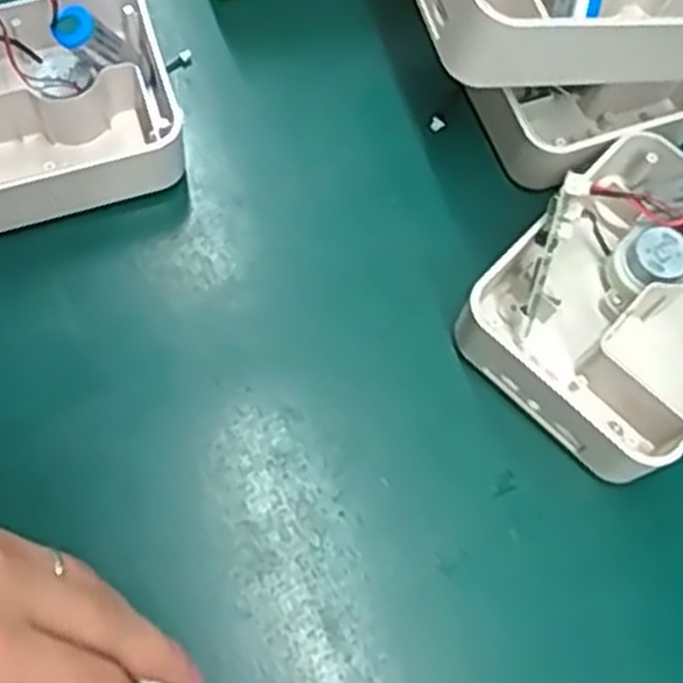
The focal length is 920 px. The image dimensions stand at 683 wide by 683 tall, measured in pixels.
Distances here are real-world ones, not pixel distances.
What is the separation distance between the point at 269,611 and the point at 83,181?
0.637 ft

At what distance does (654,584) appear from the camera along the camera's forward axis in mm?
385

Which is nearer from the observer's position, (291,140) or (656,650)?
(656,650)

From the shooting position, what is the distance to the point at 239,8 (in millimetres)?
470

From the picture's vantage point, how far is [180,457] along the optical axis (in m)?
0.387

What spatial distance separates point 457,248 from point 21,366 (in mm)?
203

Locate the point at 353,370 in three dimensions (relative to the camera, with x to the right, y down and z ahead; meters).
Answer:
(0.005, 0.011, 0.410)

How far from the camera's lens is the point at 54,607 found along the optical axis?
29.1 cm

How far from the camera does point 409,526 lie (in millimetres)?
391

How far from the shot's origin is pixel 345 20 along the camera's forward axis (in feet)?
1.545

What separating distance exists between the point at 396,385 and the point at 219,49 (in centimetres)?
19.9

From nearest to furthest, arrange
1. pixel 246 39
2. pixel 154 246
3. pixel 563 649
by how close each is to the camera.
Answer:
pixel 563 649 → pixel 154 246 → pixel 246 39

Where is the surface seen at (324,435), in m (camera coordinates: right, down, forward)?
(-0.008, 0.038, 0.401)

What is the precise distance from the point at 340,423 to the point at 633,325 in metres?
0.135

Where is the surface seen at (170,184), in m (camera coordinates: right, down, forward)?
(-0.080, -0.074, 0.422)

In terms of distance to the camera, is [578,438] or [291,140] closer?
[578,438]

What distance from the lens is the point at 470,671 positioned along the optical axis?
1.212 ft

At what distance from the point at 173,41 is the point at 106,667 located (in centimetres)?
30.1

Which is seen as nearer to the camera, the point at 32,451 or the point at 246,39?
the point at 32,451

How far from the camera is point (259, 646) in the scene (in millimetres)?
371

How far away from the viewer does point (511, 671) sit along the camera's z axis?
37.0 cm

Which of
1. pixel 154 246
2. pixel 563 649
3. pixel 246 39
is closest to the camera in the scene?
pixel 563 649

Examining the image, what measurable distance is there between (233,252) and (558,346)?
0.494ft
